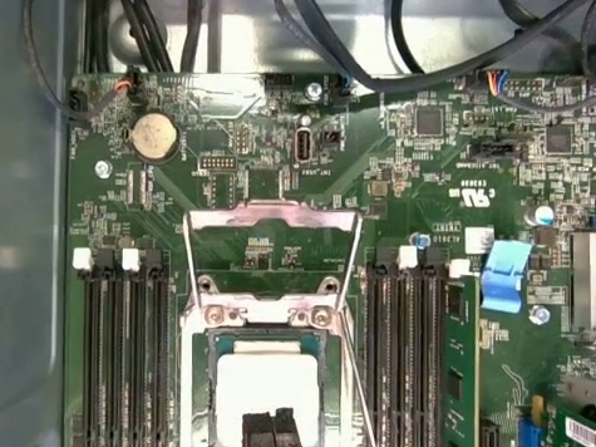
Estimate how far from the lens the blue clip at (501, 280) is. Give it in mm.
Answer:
216mm.
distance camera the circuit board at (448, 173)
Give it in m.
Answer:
Estimated at 0.222m.
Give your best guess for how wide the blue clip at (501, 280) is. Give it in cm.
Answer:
About 1.6cm.
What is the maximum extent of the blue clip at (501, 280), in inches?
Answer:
It's 1.2in long.
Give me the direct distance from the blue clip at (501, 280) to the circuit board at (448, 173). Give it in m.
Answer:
Estimated: 0.052m.
